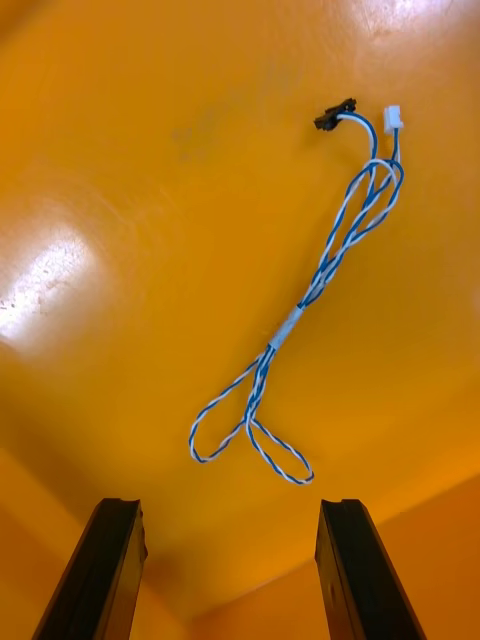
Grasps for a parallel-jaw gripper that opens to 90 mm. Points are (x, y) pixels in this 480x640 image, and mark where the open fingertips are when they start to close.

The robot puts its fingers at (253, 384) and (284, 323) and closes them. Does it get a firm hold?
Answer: No

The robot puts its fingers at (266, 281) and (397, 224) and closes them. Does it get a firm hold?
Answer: No

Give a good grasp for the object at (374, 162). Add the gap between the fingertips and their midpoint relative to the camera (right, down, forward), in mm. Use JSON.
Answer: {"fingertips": [[271, 216], [385, 288]], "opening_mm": 55, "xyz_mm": [39, -26, 156]}

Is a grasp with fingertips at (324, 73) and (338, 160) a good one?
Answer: Yes

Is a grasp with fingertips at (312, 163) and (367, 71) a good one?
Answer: Yes

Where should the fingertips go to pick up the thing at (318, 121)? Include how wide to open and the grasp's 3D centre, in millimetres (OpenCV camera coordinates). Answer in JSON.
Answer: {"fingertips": [[321, 45], [349, 184]], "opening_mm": 47, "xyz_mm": [37, -72, 140]}

